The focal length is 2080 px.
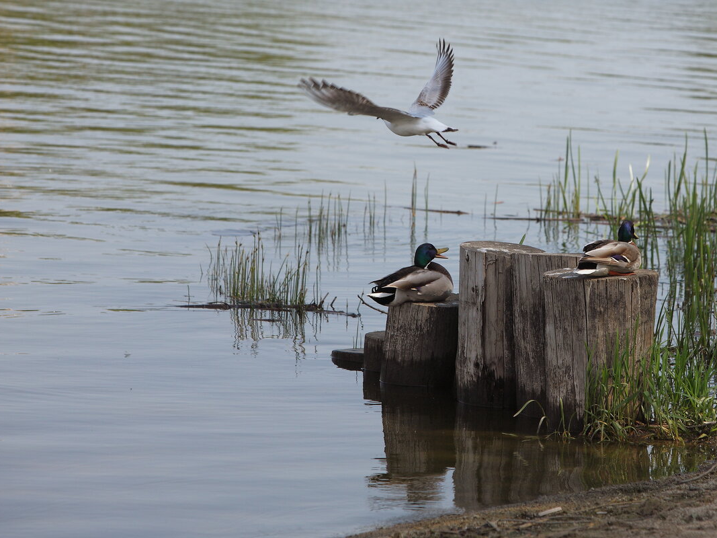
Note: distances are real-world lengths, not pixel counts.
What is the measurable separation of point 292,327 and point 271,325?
7.9 inches

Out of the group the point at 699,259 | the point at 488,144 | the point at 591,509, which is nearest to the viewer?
the point at 591,509

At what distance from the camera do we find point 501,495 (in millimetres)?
11260

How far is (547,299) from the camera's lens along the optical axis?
41.3 feet

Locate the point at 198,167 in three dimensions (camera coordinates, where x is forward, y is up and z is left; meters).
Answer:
(33.18, 1.61, 2.55)

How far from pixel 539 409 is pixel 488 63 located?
47575 mm

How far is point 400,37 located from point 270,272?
176ft

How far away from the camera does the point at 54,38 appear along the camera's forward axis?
201 ft

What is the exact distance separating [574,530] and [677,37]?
71949mm

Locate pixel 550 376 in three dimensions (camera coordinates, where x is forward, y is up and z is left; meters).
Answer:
(12.89, -0.66, -1.19)

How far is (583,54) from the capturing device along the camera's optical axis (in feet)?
219

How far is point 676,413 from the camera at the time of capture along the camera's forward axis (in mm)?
12875

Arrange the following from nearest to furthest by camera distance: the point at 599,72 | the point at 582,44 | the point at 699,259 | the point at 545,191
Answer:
the point at 699,259 < the point at 545,191 < the point at 599,72 < the point at 582,44

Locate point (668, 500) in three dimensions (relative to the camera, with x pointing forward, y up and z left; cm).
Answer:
(1029, -115, -153)

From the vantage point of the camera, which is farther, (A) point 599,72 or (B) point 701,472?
(A) point 599,72

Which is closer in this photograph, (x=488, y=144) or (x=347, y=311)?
(x=347, y=311)

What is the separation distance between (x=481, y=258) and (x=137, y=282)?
7378 millimetres

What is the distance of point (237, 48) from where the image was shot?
61.9m

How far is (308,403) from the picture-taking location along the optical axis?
14.2 meters

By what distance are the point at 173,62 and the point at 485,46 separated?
16.1 metres

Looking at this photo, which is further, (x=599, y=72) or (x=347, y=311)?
(x=599, y=72)

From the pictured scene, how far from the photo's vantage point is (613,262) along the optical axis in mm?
12231

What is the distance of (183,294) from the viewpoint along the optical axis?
64.7 feet
